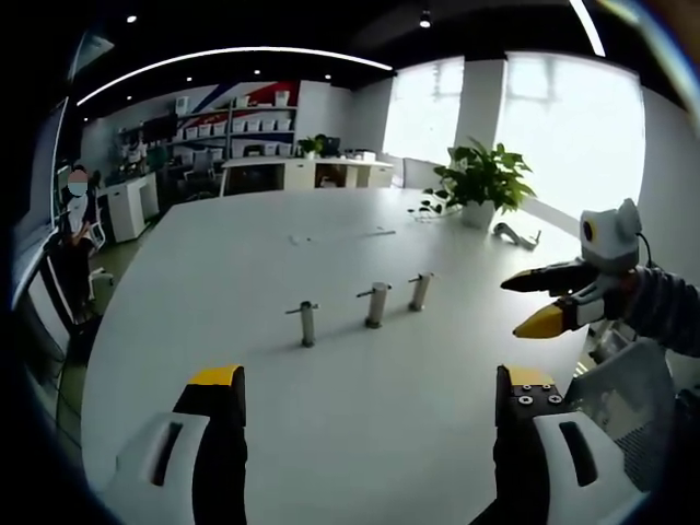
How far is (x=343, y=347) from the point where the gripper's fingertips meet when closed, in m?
0.18

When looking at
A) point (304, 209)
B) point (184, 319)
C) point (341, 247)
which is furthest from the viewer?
point (304, 209)

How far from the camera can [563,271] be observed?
0.20 metres

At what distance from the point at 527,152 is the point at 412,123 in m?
2.20

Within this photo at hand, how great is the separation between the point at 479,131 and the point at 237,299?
2978 millimetres

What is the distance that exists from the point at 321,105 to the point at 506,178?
17.766 feet

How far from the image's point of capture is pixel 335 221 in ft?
2.24

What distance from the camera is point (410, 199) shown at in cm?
112.6

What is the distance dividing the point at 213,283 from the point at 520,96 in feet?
10.21

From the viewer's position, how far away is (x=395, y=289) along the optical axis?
0.41 meters

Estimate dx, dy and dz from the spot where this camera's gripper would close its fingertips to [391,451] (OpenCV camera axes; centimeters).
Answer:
(2.1, 11.6, 5.2)

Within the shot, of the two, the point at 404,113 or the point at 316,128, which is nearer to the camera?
the point at 404,113

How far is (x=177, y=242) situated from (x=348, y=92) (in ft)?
19.65

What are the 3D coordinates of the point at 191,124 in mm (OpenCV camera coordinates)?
(-3831, -3167, 3303)

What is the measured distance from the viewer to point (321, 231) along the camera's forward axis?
603mm

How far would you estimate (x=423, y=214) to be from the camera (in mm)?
884

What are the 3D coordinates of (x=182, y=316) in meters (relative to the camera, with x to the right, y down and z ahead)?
(-0.279, 0.076, 0.267)

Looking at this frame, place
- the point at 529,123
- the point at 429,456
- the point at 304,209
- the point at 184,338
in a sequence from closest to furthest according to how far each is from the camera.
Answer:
1. the point at 429,456
2. the point at 184,338
3. the point at 304,209
4. the point at 529,123

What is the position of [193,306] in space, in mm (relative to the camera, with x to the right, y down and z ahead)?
(-272, 63, 290)

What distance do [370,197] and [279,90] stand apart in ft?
16.91

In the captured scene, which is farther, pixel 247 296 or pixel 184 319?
pixel 247 296

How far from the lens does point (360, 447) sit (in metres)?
0.17

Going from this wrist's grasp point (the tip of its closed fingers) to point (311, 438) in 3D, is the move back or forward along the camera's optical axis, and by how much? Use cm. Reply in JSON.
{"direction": "forward", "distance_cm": 5.6}

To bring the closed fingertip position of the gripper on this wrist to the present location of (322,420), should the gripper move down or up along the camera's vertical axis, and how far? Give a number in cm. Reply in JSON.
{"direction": "down", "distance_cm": 9.4}

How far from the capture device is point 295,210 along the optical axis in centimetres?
74.9

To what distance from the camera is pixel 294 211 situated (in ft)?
2.43

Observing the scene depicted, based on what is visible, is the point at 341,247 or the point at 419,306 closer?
the point at 419,306
